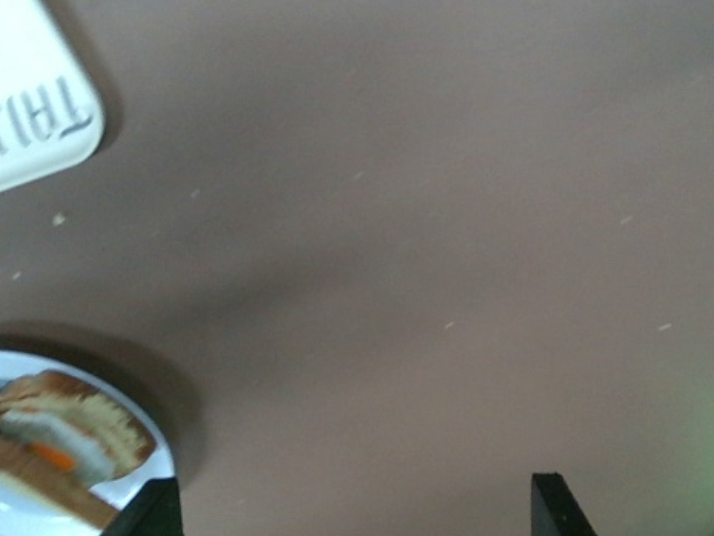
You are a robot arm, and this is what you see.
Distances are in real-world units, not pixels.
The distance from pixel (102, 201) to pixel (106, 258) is 1.7 inches.
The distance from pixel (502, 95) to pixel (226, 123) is 6.6 inches.
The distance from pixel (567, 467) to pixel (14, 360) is 17.5 inches.
